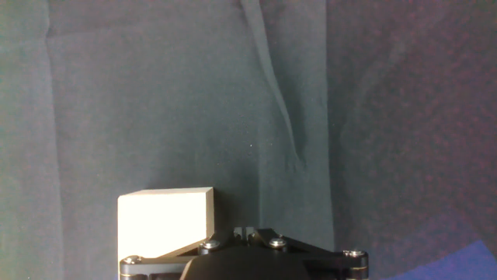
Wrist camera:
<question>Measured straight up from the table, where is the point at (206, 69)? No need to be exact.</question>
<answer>Its height is 0 inches.</answer>
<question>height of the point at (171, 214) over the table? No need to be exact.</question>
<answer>It's 2 inches up.</answer>
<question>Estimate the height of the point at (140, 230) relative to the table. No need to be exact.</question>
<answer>Its height is 2 inches.</answer>
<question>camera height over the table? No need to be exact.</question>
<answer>The camera is at 12 inches.</answer>
